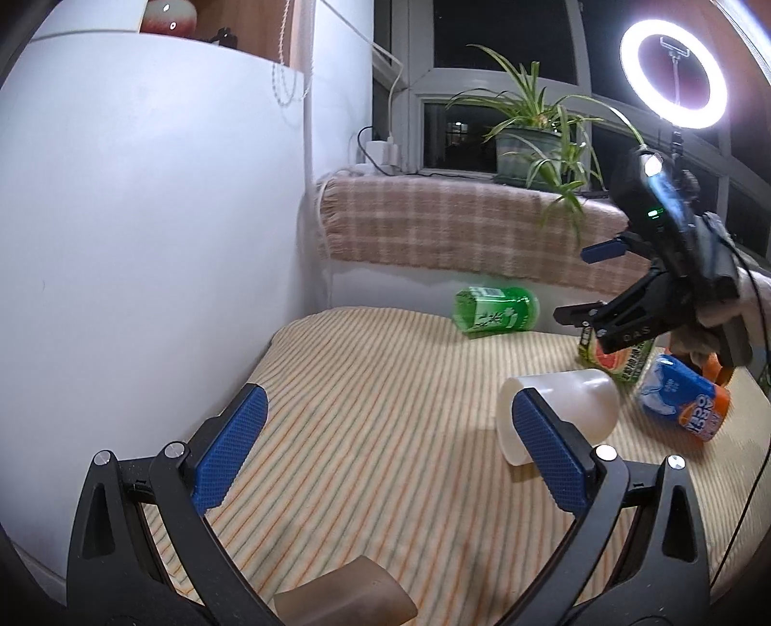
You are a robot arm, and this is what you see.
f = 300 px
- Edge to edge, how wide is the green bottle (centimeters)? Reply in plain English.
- Somewhere near 6.3cm.
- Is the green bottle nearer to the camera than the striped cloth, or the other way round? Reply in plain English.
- Looks like the striped cloth.
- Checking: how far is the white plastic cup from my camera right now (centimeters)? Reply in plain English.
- Roughly 17.7cm from the viewpoint.
